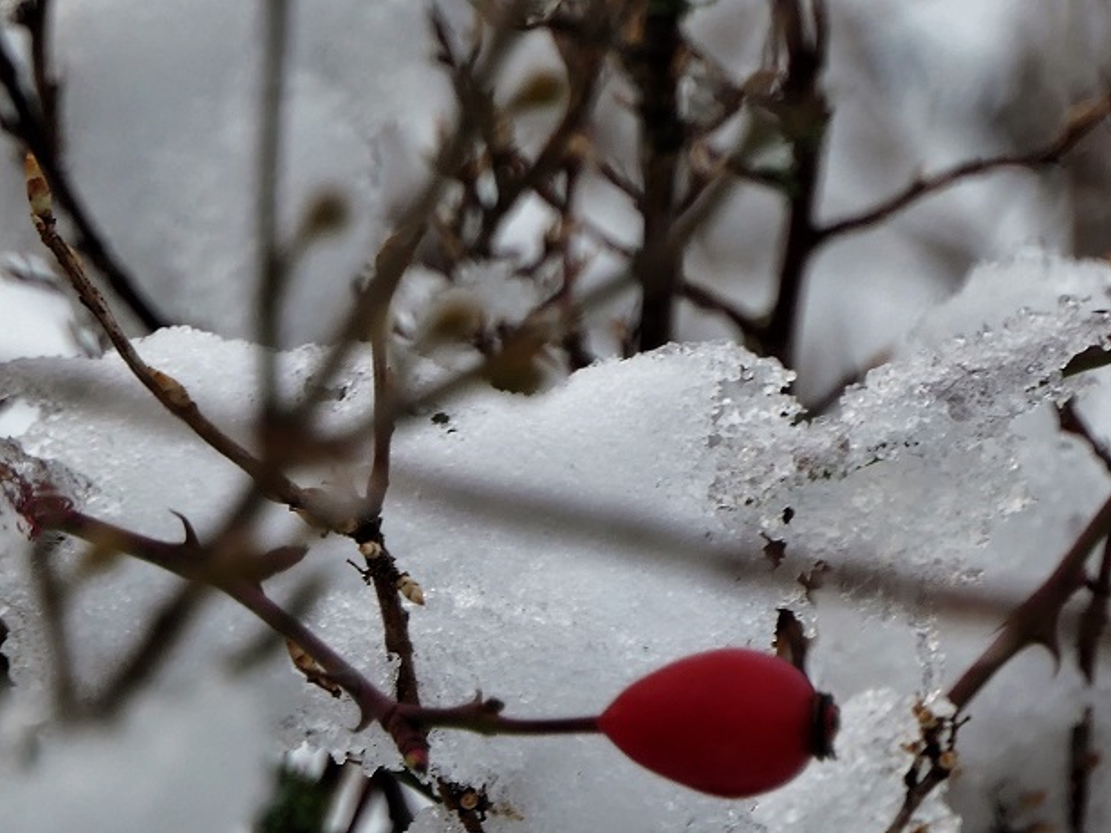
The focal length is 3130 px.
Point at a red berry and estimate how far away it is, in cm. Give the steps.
Position in the image: (723, 721)
Edges: (595, 721), (835, 721)
Size in pixels = 835 - 595 = 240 px
Actual size ≈ 1.7 cm
Distance from the camera = focal length × actual size / size in pixels = 3130 × 1.7 / 240 = 22.2 cm
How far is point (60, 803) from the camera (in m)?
0.202
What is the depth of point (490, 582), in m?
0.283
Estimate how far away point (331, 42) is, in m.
0.395
